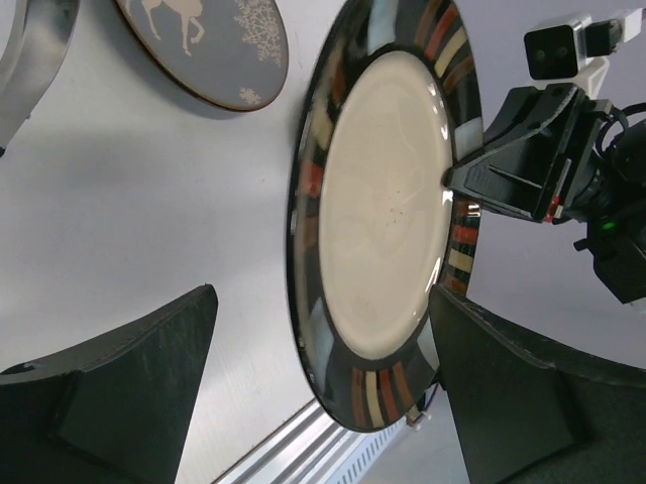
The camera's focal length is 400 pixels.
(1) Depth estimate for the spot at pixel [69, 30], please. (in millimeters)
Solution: Somewhere near 176 millimetres.
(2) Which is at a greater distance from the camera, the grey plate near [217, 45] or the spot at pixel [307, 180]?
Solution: I think the grey plate near [217, 45].
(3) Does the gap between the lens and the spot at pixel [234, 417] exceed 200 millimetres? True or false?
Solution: true
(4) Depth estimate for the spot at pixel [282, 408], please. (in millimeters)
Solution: About 424 millimetres from the camera.
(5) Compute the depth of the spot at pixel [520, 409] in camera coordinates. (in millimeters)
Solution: 81 millimetres.
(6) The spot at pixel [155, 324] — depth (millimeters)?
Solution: 102 millimetres, roughly.
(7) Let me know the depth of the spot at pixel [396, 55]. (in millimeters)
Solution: Somewhere near 178 millimetres.
